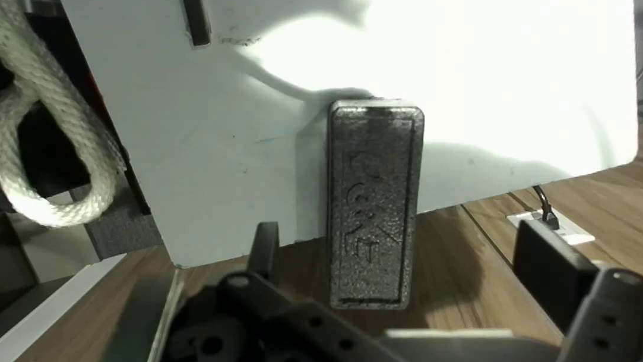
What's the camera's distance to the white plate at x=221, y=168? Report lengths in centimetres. 27.7 cm
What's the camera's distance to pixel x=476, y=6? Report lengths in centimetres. 23.8 cm
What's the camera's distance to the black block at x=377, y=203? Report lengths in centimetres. 24.2 cm
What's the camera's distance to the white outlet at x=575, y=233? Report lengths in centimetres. 70.7 cm
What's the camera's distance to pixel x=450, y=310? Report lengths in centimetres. 61.3 cm
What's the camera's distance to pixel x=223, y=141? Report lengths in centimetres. 27.2 cm
